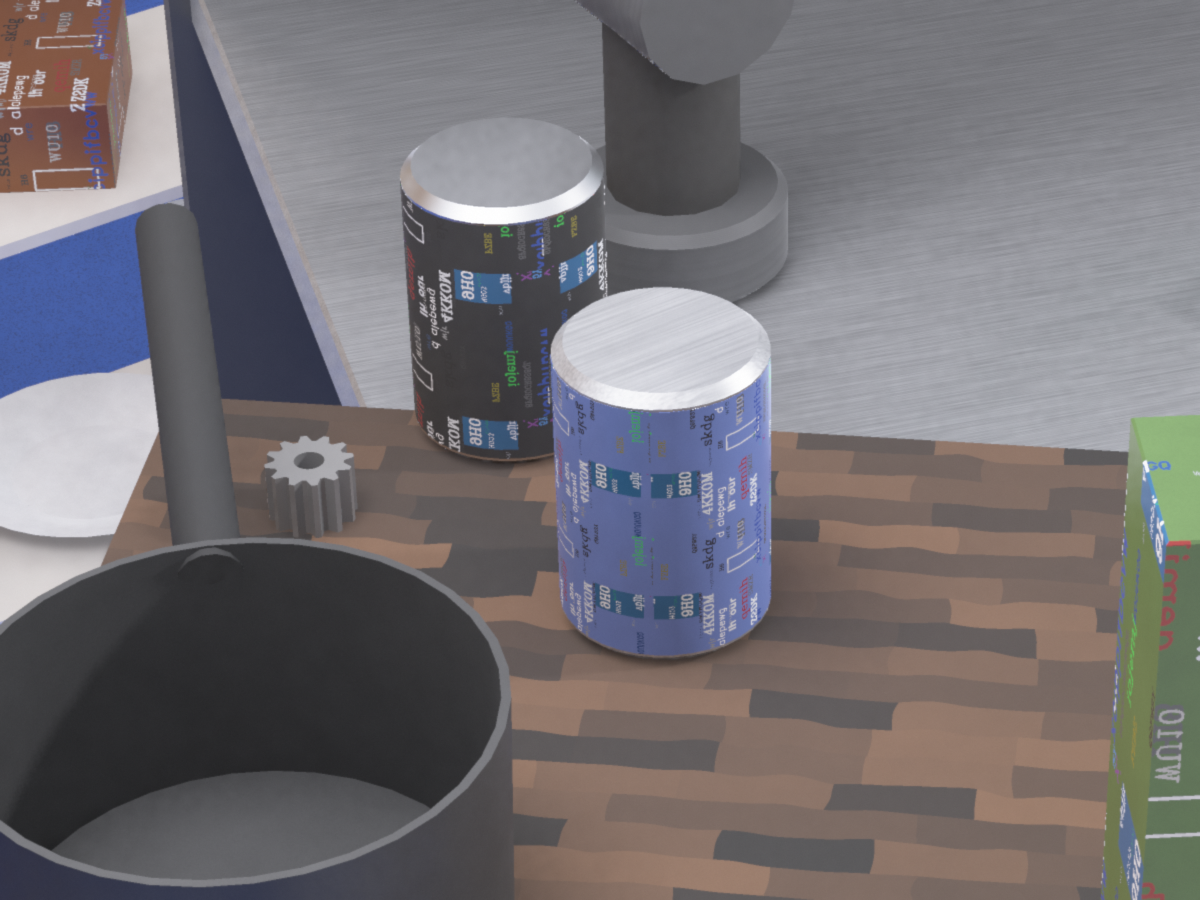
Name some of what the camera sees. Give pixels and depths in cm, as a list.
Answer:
- can [663,471]: 125.8 cm

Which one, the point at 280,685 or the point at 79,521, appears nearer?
the point at 280,685

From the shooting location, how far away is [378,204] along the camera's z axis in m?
1.570

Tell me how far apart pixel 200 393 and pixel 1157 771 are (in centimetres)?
37.1

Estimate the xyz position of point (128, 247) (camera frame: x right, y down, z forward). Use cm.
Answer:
(-34.4, -14.8, 276.4)

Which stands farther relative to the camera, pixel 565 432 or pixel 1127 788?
pixel 565 432

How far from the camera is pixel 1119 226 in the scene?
60.63 inches

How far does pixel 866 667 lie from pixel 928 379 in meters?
0.184

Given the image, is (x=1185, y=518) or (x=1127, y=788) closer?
(x=1185, y=518)

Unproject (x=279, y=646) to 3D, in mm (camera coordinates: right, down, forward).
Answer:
(-104, 64, 1228)

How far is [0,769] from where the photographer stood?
1.184 metres

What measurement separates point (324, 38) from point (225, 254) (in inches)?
7.18

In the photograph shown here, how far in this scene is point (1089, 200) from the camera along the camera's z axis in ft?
5.111

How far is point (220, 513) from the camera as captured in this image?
1.219 m

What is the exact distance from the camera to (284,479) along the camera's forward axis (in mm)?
1365

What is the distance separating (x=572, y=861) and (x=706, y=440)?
0.147 m

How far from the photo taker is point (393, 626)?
120.7cm

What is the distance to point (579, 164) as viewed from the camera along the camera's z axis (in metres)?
1.371
